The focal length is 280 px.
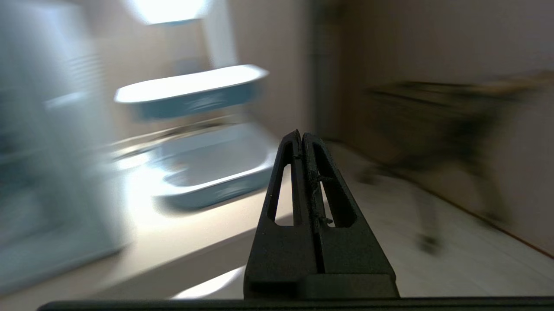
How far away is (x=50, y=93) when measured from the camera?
414 millimetres

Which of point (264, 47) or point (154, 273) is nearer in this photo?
point (154, 273)

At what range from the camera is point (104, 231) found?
0.538 m

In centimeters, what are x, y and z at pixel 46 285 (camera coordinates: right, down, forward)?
(-40.9, 22.6, 49.5)

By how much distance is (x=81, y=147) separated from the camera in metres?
0.477

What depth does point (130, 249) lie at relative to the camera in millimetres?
563

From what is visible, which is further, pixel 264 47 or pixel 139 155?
pixel 264 47

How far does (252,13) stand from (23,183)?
953mm

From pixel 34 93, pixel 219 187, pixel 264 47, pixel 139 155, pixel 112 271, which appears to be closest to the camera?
pixel 34 93

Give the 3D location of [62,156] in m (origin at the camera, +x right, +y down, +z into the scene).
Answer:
(-0.353, -0.003, 0.457)

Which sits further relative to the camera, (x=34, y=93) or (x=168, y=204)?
(x=168, y=204)

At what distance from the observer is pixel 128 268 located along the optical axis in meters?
0.523

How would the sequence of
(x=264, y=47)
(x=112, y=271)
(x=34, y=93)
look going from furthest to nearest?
(x=264, y=47)
(x=112, y=271)
(x=34, y=93)

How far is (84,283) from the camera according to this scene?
19.54 inches

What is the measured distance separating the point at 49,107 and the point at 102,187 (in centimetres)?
16.5

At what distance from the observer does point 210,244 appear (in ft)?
1.857

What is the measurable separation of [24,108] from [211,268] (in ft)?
1.377

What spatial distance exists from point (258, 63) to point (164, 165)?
609 millimetres

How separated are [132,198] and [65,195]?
233mm

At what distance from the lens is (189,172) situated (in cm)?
79.0

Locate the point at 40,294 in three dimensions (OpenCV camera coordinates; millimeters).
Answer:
(-407, 234, 481)

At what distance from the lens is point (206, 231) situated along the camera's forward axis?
0.602m

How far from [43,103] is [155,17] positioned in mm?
450
